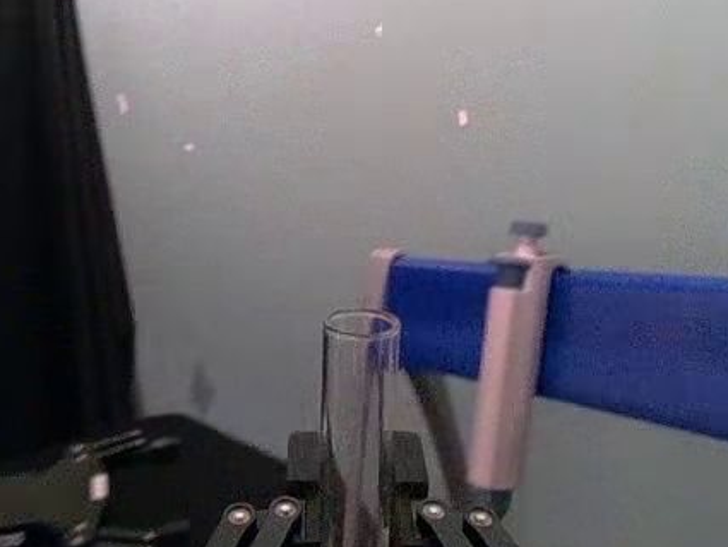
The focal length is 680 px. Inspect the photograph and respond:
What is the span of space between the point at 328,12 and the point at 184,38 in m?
0.28

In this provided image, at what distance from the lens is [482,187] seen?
519 millimetres

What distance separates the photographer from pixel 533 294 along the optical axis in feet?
1.13

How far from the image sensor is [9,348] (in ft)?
3.19

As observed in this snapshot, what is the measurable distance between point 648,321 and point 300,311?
0.45 m

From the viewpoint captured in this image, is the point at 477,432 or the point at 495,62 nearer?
the point at 477,432

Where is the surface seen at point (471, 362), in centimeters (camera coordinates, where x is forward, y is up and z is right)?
(39.8, -5.1, 6.2)

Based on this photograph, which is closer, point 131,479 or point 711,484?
point 711,484

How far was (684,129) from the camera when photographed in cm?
40.4

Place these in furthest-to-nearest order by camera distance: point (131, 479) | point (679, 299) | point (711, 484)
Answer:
point (131, 479) → point (711, 484) → point (679, 299)

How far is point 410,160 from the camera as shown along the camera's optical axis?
56.8 centimetres

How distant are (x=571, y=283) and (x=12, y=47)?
3.075 feet

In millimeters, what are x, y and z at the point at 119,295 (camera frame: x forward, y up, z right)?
(1045, -35, -387)

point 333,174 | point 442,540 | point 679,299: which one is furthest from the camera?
point 333,174

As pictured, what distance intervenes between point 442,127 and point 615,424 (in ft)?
0.82

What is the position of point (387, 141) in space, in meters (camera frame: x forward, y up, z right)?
(0.583, 0.115, 0.020)

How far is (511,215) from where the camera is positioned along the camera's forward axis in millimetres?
505

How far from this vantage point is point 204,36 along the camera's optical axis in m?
0.77

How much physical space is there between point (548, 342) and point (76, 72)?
91.3 cm

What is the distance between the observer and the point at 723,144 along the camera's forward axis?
39.1 centimetres

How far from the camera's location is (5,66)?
3.121 ft

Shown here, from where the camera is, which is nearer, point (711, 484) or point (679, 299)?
point (679, 299)

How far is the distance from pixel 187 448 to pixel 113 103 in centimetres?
51.5
